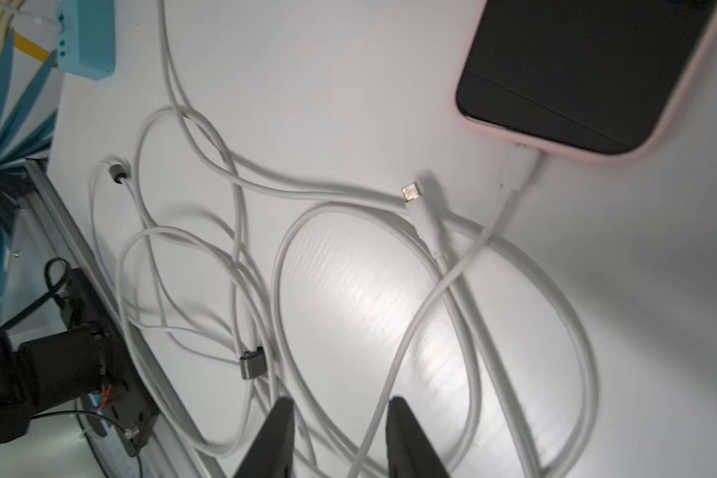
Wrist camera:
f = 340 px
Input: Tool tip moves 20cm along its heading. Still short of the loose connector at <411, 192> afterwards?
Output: Nope
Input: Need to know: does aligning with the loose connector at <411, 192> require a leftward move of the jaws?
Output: Nope
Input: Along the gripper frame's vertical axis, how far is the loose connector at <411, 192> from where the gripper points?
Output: Up by 2.6cm
